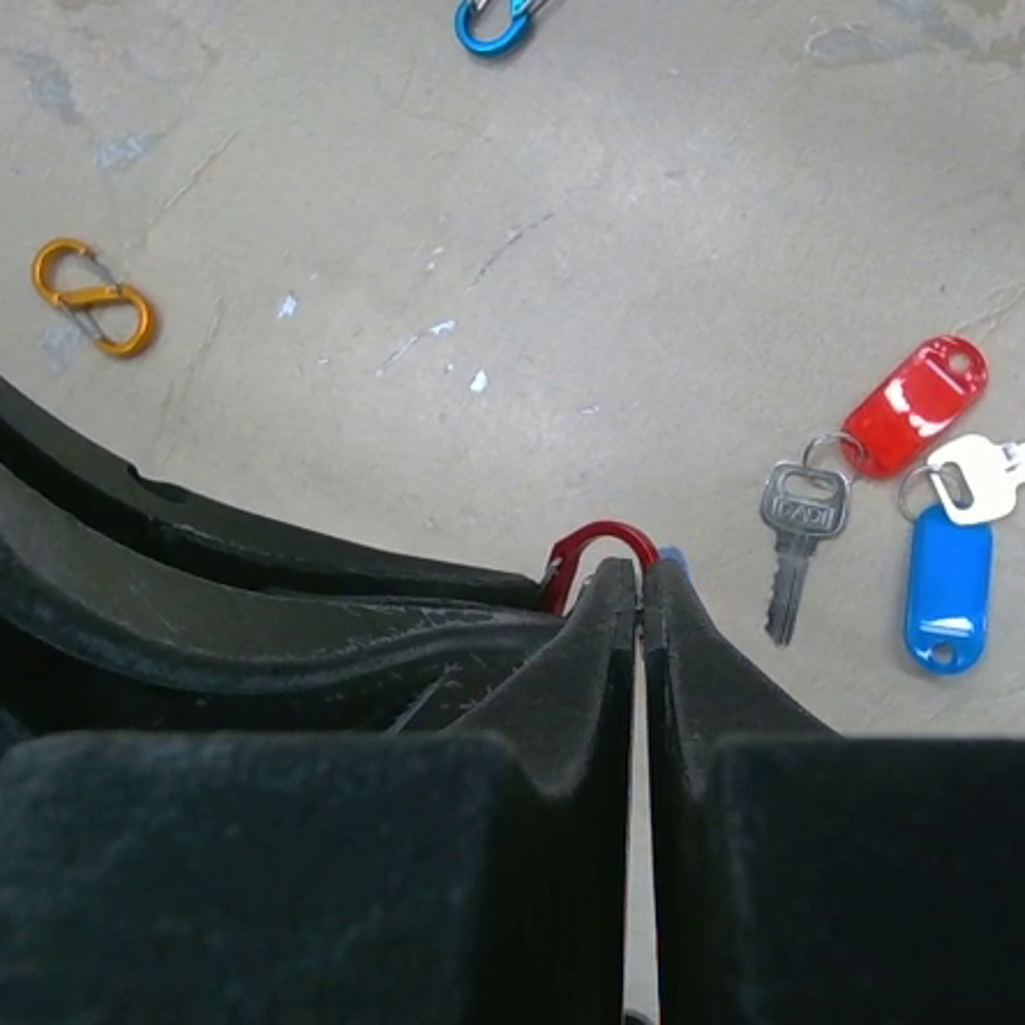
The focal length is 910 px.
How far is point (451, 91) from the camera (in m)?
0.293
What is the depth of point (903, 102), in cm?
27.0
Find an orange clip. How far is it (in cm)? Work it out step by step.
Position in the image: (75, 303)
Edge pixels: (73, 319), (112, 276)
Size in the image = sqrt((112 - 73)**2 + (319 - 276)**2) = 58 px
True size ~ 2.0 cm
Distance from the camera = focal length * true size / size in the image = 910 * 2.0 / 58 = 31.4 cm
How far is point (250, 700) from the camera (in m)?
0.114
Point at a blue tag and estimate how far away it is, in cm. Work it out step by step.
Position in the image: (947, 599)
Edge pixels: (942, 673), (953, 523)
Size in the image = sqrt((953 - 942)**2 + (673 - 523)**2) = 150 px
True size ~ 4.2 cm
Distance from the camera = focal length * true size / size in the image = 910 * 4.2 / 150 = 25.5 cm
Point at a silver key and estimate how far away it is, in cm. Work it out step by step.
Position in the image: (809, 515)
Edge pixels: (773, 639), (814, 468)
Size in the image = sqrt((814 - 773)**2 + (639 - 468)**2) = 176 px
True size ~ 5.1 cm
Distance from the camera = focal length * true size / size in the image = 910 * 5.1 / 176 = 26.4 cm
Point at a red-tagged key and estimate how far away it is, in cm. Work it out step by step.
Position in the image: (933, 388)
Edge pixels: (854, 465), (973, 346)
Size in the image = sqrt((973 - 854)**2 + (465 - 346)**2) = 168 px
True size ~ 4.8 cm
Distance from the camera = focal length * true size / size in the image = 910 * 4.8 / 168 = 26.0 cm
